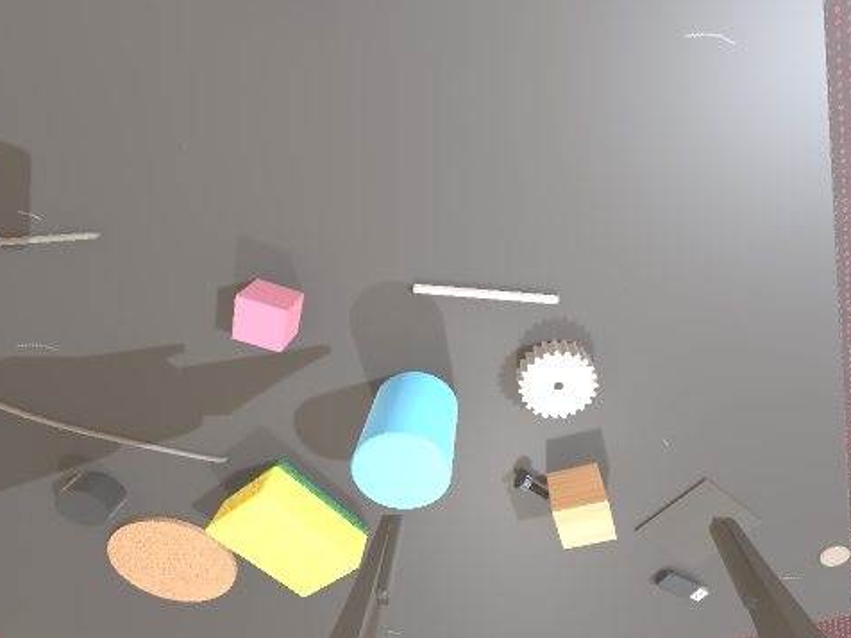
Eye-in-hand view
gripper pushed 10 centimetres where it points... still short of the driver bit at (485,293)?
A. Yes
B. No
Answer:
A
Is the sponge at (290,529) on the left or right of the gripper as seen in the photo?
A. left
B. right
Answer:
A
Sideways move to line up with the tile at (692,520), please.
A. 13.3 centimetres right
B. 13.3 centimetres left
Answer:
A
